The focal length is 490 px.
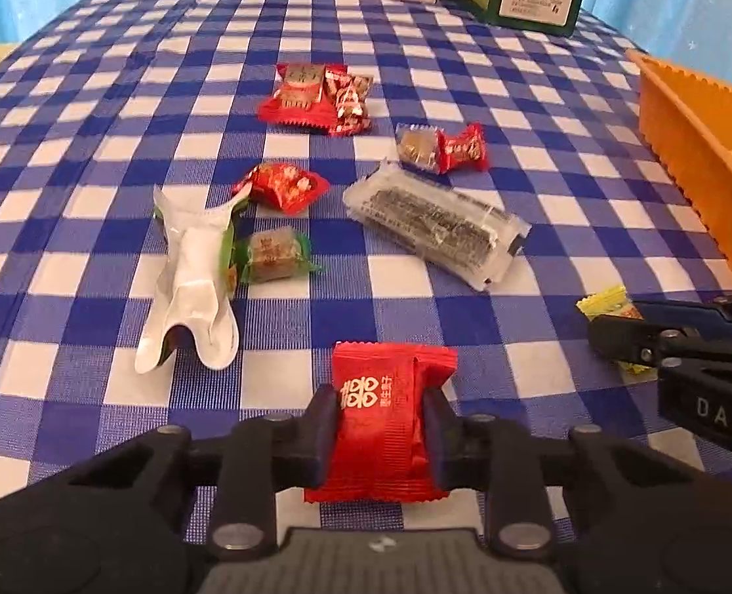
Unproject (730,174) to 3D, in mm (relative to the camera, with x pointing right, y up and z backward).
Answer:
(227, 75, -237)

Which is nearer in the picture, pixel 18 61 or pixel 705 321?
pixel 705 321

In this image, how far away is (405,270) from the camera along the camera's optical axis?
232 millimetres

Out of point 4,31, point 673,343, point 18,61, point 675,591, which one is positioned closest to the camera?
point 675,591

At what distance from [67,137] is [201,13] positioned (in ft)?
0.843

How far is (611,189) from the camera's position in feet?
0.991

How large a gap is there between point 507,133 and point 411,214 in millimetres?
151

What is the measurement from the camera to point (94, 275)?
0.209m

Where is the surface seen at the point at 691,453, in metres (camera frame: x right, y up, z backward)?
(0.145, -0.072, -0.176)

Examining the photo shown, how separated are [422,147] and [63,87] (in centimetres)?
30.0

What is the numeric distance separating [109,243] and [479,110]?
0.276m

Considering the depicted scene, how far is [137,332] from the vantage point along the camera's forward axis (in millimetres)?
192

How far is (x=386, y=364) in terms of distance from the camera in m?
0.146

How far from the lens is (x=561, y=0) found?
47.4 centimetres

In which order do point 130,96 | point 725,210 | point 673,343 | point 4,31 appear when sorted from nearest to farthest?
point 673,343
point 725,210
point 130,96
point 4,31

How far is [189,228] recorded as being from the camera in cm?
20.5

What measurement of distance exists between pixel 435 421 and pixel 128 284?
16.1 cm

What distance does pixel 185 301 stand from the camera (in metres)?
0.176

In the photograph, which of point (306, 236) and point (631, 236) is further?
point (631, 236)

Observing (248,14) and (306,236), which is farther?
(248,14)

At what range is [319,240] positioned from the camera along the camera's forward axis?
240mm

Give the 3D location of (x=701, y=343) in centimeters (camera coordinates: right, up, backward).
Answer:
(11.1, -1.7, -13.5)

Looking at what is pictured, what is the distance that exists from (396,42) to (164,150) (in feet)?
0.836
